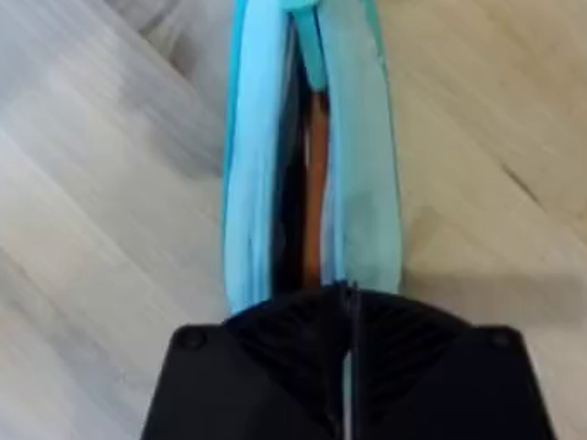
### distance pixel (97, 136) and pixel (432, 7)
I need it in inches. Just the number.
7.9

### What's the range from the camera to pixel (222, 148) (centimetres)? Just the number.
35.5

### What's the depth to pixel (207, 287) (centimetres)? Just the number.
34.7

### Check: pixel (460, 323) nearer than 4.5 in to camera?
No

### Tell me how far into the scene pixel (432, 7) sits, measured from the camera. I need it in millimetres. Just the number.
357

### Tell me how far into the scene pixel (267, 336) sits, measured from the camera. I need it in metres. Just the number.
0.166

